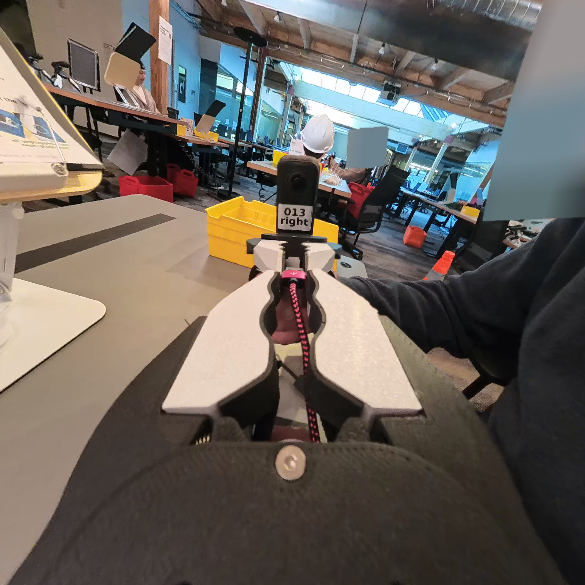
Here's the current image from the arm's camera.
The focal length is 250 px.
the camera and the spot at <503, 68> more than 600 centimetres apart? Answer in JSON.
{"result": false}

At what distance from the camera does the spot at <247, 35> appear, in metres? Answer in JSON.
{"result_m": 2.826}

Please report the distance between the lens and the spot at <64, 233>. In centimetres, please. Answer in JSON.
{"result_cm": 47.5}

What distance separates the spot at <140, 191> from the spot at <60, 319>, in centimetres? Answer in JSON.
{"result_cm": 259.9}

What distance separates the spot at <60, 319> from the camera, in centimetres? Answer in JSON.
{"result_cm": 30.1}

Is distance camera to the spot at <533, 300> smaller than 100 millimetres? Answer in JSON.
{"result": false}

